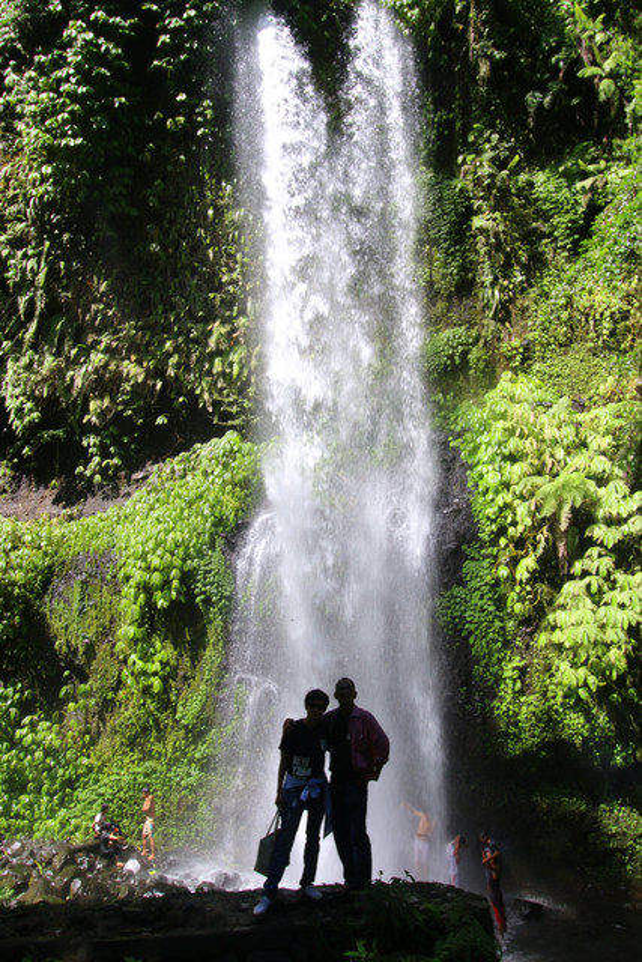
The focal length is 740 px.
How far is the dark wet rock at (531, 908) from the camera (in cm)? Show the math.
Opposite edges: (513, 907), (544, 907)
Physical span ≈ 26.2 cm
Span in pixels = 544 - 513 = 31 px
Depth = focal length · physical span / span in pixels = 740 · 26.2 / 31 = 625.4 cm
